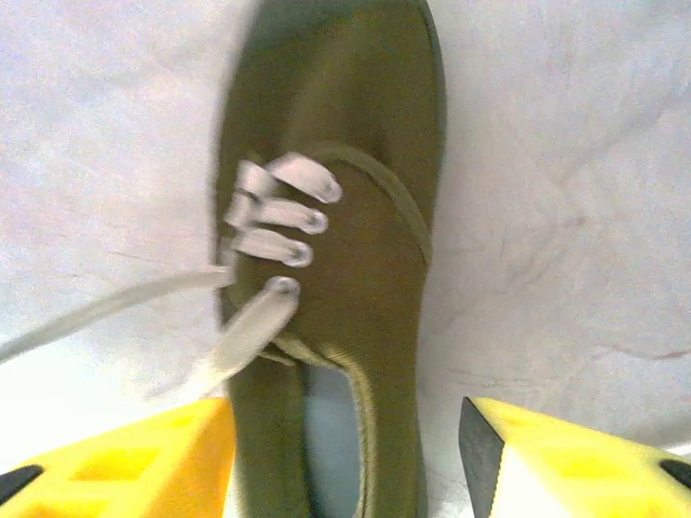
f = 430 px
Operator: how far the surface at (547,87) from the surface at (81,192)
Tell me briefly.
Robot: I get 0.266 meters.
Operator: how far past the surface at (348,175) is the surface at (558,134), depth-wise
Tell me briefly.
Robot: By about 0.024 meters.
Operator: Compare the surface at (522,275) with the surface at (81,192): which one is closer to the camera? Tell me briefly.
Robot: Looks like the surface at (522,275).
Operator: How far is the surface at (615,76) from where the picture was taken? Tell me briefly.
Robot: Somewhere near 0.154 meters.
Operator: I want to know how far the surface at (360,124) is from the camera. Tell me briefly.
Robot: I'd say 0.142 meters.
